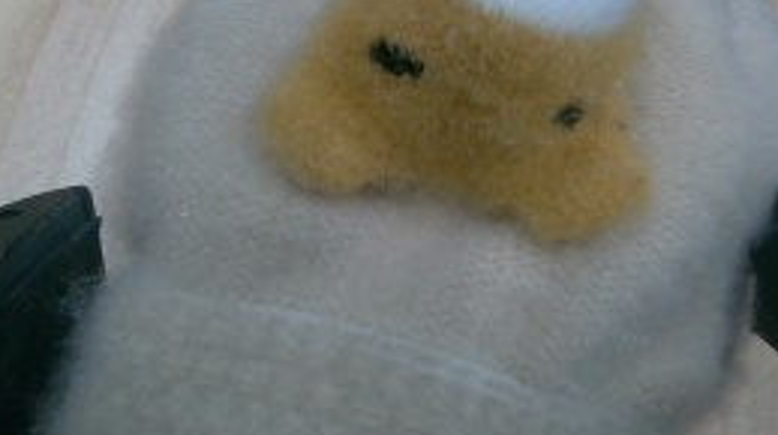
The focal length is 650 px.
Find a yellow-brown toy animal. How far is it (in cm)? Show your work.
Location: (452, 91)
Edge pixels: (307, 48), (638, 48)
Size in the image = 638 − 307 = 331 px
Real size ≈ 3.5 cm
Distance from the camera = focal length × real size ÷ size in the image = 650 × 3.5 ÷ 331 = 6.9 cm
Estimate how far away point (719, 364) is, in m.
0.07
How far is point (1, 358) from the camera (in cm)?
6.6
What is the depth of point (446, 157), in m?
0.07
